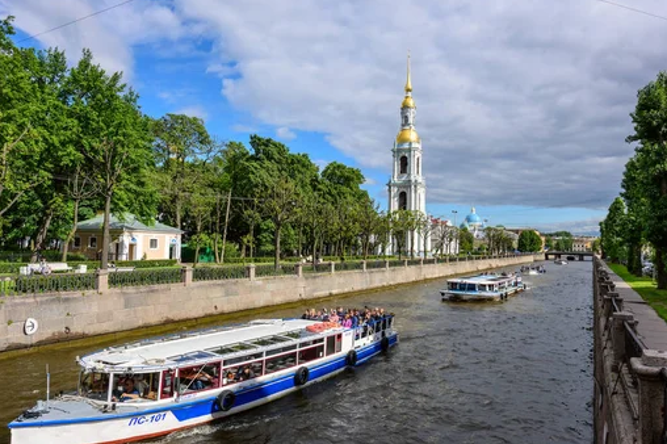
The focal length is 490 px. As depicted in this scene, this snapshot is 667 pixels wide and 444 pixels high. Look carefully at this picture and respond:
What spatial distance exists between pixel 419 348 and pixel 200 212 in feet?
130

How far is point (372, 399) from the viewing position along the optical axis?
19814 millimetres

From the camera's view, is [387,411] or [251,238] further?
[251,238]

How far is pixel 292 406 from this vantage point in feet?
62.0

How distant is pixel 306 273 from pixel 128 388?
31.8m

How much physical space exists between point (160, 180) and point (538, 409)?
5423 cm

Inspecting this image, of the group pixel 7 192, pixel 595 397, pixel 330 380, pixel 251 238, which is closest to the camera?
pixel 595 397

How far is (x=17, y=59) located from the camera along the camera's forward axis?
35.2 metres

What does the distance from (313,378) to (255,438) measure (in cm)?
564

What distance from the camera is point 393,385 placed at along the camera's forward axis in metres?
21.6

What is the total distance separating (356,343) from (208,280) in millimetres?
15143

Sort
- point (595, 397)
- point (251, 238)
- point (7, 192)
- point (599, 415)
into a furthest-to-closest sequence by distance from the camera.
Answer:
point (251, 238) > point (7, 192) > point (595, 397) > point (599, 415)

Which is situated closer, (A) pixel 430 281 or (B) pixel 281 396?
(B) pixel 281 396

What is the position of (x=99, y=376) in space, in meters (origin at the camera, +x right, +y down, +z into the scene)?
(-7.52, 4.95, 15.65)

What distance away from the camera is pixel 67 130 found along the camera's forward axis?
4308 cm

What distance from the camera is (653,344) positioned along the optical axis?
15.6 m

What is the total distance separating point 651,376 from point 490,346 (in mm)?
24455

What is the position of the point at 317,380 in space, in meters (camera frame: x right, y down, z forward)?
(-0.73, 7.06, 21.65)

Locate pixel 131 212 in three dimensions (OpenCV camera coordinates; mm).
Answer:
(-21061, -1015, 51121)

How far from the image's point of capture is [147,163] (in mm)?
59125

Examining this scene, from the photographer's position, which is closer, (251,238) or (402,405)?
(402,405)

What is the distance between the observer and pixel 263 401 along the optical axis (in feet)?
61.0

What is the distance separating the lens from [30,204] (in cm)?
4567
